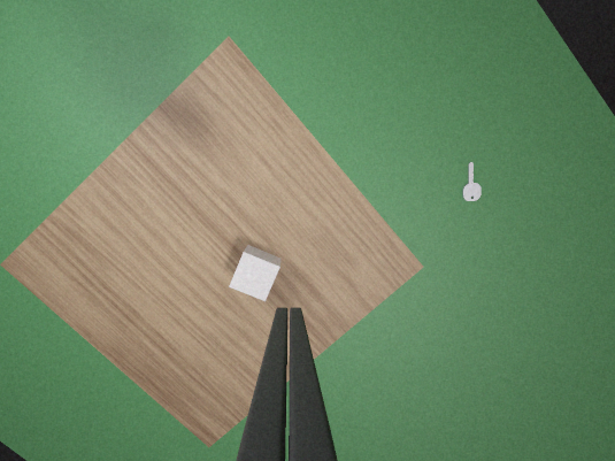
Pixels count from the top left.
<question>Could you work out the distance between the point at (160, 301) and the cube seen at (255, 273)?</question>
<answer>Approximately 14.8 centimetres.</answer>
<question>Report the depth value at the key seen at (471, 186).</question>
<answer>Approximately 42.4 centimetres.</answer>
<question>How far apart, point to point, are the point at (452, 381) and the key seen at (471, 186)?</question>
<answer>Approximately 27.7 centimetres.</answer>
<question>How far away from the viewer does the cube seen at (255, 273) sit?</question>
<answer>Approximately 37.6 centimetres.</answer>
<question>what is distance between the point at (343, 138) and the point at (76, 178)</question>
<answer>Approximately 33.0 centimetres.</answer>
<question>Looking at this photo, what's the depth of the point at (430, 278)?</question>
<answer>Approximately 44.1 centimetres.</answer>
